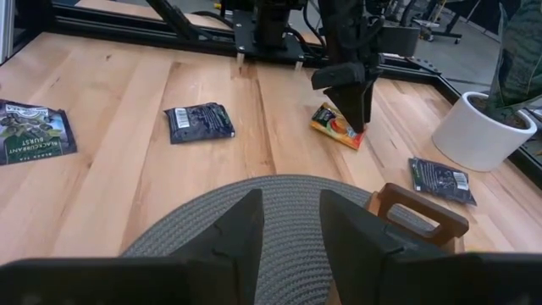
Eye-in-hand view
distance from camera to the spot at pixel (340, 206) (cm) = 8.8
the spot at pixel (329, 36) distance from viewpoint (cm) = 34.0
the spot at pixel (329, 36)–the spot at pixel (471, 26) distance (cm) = 659.3
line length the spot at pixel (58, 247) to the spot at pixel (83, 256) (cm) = 2.0
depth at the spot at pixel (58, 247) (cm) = 20.3
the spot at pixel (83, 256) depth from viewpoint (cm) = 20.2
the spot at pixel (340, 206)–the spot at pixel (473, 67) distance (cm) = 445.4
